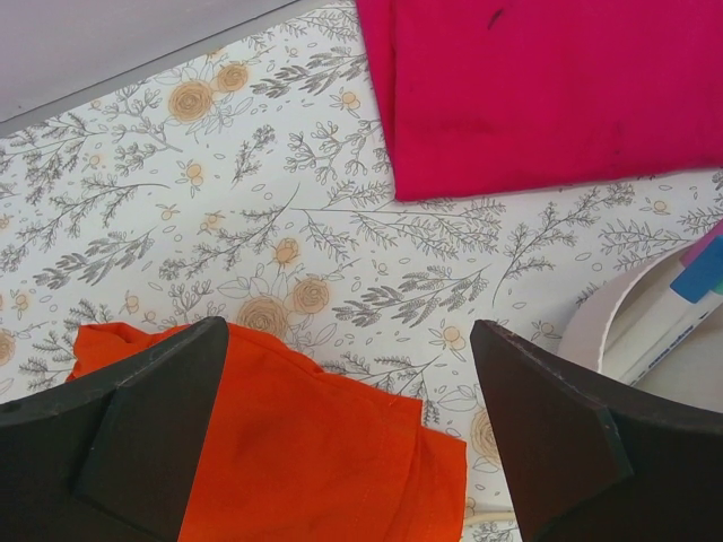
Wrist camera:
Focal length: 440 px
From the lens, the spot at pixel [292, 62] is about 15 in away.
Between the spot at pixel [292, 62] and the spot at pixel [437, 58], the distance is 5 in.
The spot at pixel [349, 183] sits 13 in from the camera.
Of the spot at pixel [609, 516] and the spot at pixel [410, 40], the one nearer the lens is the spot at pixel [609, 516].
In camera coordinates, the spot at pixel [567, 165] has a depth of 12 in.
